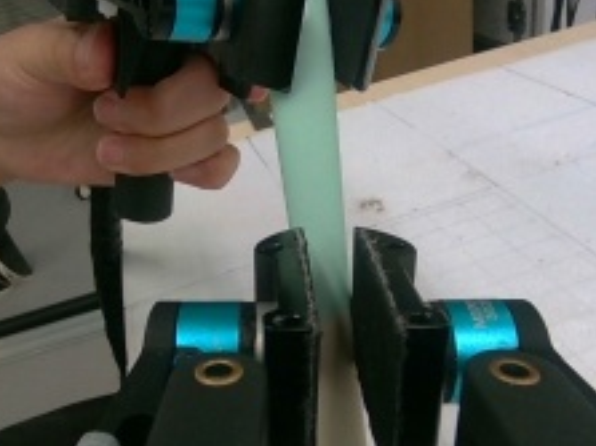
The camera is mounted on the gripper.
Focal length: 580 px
1. Estimate depth: the spot at pixel <12, 223>.
Roughly 210.4cm
2. Estimate depth: the spot at pixel <410, 121>.
Roughly 50.3cm
3. Estimate depth: the spot at pixel <92, 132>.
Roughly 23.6cm
